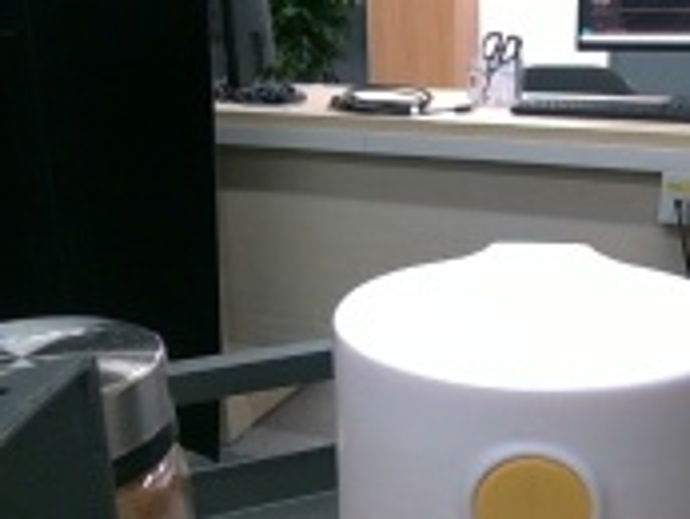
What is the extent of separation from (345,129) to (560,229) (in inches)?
17.65

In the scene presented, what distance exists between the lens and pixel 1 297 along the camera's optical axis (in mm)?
1650

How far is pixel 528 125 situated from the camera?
1518 mm

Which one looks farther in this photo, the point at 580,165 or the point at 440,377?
the point at 580,165

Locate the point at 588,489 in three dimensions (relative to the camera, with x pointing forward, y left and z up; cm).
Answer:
(11.1, -3.3, -3.1)

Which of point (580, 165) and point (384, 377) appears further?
point (580, 165)

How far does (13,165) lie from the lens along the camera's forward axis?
5.126 feet

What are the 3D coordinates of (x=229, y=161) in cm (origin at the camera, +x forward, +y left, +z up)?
(182.7, 22.8, 19.5)

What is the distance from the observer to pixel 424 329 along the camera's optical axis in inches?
4.98

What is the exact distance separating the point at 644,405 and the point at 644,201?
142.8 centimetres

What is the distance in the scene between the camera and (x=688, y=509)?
0.12 meters

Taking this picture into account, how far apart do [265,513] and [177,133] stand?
120.1 cm

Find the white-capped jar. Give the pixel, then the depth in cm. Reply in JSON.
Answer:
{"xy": [536, 489], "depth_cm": 11.1}

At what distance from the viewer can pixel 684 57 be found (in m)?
1.97

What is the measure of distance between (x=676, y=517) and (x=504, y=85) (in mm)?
1788

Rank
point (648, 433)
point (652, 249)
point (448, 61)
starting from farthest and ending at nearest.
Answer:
point (448, 61) > point (652, 249) > point (648, 433)

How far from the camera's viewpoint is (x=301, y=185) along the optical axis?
5.792 feet

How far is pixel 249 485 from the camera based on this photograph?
0.35m
